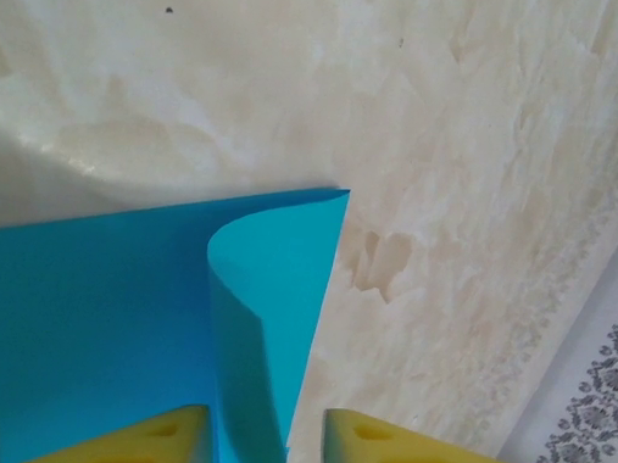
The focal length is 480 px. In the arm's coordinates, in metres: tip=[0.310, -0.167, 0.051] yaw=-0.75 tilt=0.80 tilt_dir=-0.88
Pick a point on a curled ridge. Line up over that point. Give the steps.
Curled ridge: at (254, 362)
Spot straight below the gripper: (245, 412)
Error right in the picture ≈ 0.001 m
Error up in the picture ≈ 0.015 m
Picture right, in the arm's axes = (cos(yaw), sin(yaw)) = (cos(-0.75), sin(-0.75)) = (0.732, -0.682)
Picture up, in the arm's axes = (-sin(yaw), cos(yaw)) = (0.682, 0.732)
Move = error right * picture right + error up * picture up = 0.001 * (0.732, -0.682) + 0.015 * (0.682, 0.732) = (0.011, 0.010) m
New position = tip + move = (0.310, -0.167) + (0.011, 0.010) = (0.321, -0.157) m
Length of the move = sqrt(0.011^2 + 0.010^2) = 0.015 m
Lined up before moving (within 0.02 m)? 0.015 < 0.02, so yes
